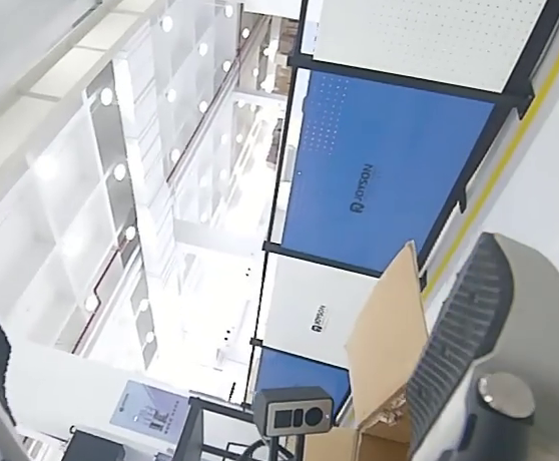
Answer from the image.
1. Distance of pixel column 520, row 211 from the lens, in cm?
~229.5 centimeters
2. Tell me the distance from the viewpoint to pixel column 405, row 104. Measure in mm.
~2534 millimeters
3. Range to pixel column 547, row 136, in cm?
~215.6 centimeters
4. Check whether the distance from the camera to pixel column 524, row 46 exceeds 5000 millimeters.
no
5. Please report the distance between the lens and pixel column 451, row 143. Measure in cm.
~264.6 centimeters
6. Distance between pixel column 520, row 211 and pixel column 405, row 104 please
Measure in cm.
~76.3 centimeters
